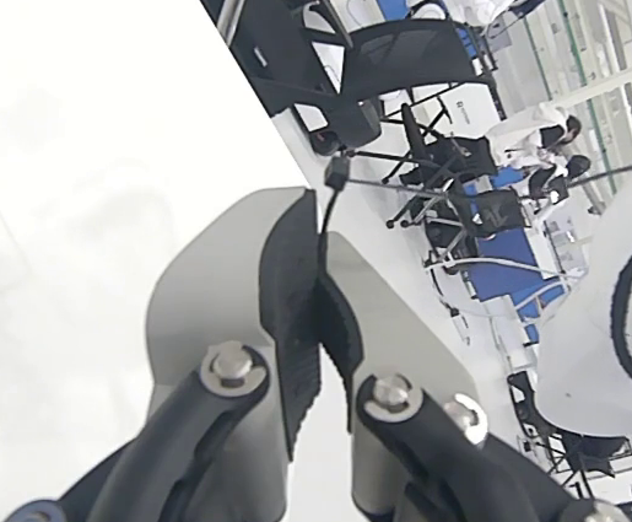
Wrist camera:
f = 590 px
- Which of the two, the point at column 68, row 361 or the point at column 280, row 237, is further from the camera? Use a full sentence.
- Comparing how far the point at column 68, row 361 and the point at column 280, row 237 are from the camera, the farther is the point at column 68, row 361.
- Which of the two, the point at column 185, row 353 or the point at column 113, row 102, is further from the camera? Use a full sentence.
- Comparing how far the point at column 185, row 353 and the point at column 113, row 102 are from the camera, the farther is the point at column 113, row 102.
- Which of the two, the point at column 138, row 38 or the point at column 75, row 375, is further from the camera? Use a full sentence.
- Comparing how far the point at column 138, row 38 and the point at column 75, row 375 are from the camera, the farther is the point at column 138, row 38.
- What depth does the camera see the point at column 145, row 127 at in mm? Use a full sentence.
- The image puts the point at column 145, row 127 at a depth of 404 millimeters.
